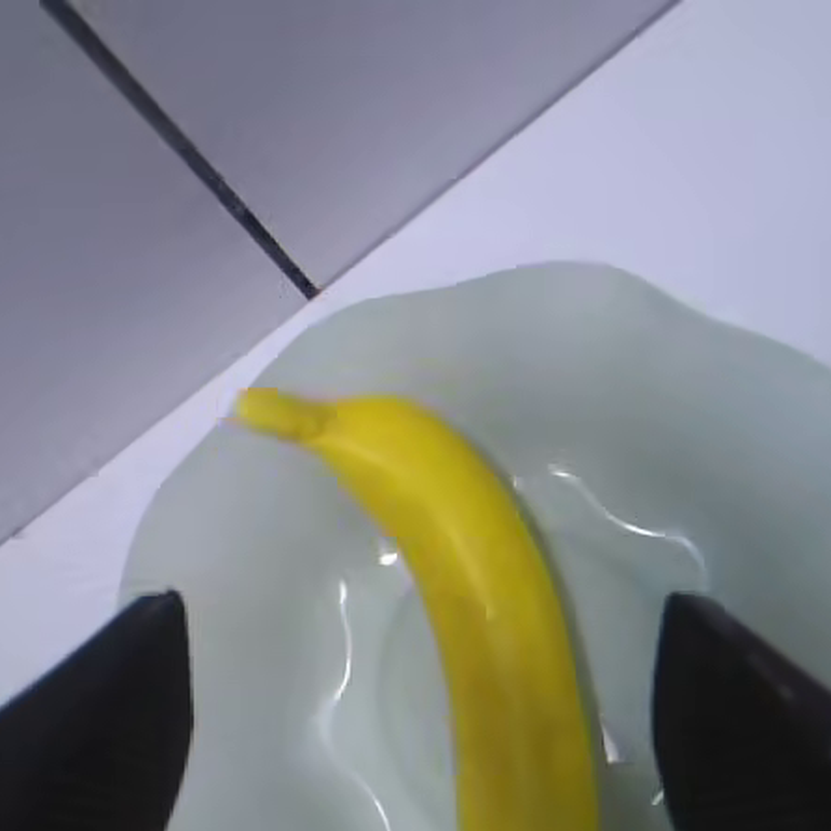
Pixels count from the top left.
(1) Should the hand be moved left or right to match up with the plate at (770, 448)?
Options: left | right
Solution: right
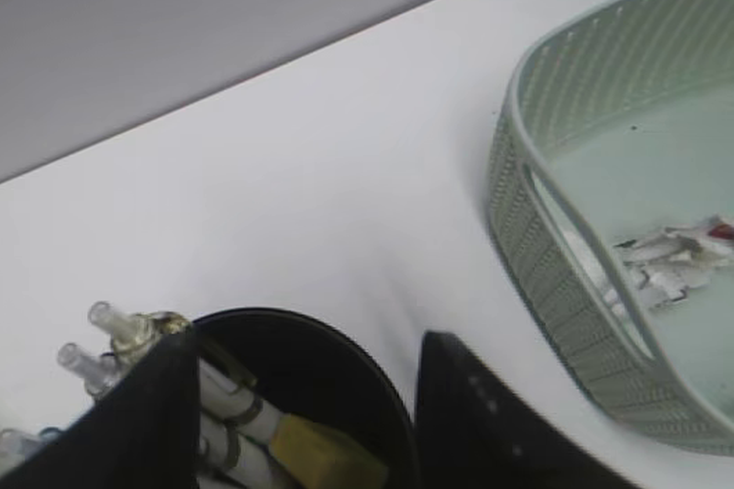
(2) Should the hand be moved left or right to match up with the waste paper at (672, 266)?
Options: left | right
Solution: right
